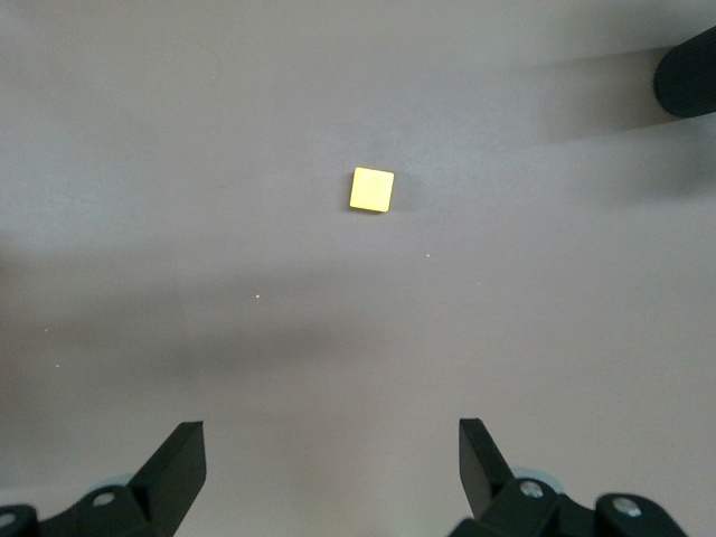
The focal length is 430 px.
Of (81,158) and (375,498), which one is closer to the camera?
(81,158)

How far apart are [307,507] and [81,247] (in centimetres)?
50.6

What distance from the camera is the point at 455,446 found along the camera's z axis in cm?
64.4

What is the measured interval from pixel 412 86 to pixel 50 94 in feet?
1.580

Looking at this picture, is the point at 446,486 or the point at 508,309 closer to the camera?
the point at 508,309

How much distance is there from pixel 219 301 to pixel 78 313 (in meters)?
0.207

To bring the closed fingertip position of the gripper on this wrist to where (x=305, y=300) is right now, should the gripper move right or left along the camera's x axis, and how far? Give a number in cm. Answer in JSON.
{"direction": "left", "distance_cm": 6.7}

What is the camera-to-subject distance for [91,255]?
0.605 metres

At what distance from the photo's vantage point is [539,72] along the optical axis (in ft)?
1.851

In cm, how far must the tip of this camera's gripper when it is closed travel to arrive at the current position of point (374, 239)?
44.8

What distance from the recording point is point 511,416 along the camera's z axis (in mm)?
636

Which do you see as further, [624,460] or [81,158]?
[624,460]

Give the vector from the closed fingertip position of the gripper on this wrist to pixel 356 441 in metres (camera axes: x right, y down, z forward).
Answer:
(0.004, 0.195, 0.480)

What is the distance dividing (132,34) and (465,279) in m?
0.551

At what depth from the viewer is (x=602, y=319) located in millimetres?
613

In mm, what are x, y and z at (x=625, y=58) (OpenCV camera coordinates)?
(347, -277, 560)

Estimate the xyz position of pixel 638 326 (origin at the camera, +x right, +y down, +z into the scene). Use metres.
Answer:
(0.397, 0.080, 0.615)

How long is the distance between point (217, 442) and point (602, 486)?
1.925 ft

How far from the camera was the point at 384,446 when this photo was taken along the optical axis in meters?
0.645

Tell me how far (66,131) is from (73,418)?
1.367 feet

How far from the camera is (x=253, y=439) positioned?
2.114ft

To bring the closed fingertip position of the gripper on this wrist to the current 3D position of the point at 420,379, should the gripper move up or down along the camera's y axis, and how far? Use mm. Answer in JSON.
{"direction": "down", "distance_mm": 99}

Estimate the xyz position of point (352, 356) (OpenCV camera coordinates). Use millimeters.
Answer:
(-11, 124, 624)

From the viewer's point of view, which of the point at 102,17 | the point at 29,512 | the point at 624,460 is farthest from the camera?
the point at 624,460

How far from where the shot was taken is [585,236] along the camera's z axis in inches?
23.46

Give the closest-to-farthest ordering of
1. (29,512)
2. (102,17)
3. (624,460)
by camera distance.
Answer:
(29,512)
(102,17)
(624,460)

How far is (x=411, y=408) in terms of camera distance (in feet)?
2.084
